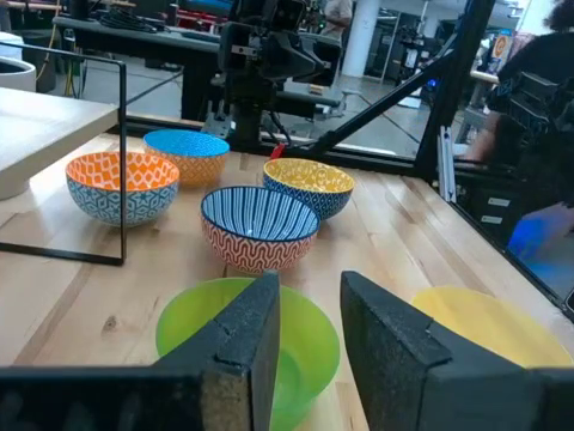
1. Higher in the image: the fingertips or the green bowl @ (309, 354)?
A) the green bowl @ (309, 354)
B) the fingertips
B)
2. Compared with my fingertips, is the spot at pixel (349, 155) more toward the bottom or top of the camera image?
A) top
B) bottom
A)
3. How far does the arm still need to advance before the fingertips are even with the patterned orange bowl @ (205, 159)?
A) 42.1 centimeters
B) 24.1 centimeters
A)
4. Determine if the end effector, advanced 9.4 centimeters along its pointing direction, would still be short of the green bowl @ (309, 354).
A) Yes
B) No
A)
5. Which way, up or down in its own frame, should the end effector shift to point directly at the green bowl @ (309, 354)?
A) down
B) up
A)
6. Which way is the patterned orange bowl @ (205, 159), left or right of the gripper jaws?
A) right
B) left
B)
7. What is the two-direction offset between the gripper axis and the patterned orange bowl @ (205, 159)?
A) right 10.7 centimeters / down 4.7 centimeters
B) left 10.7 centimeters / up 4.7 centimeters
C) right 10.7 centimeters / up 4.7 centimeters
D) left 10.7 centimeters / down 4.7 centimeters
D)
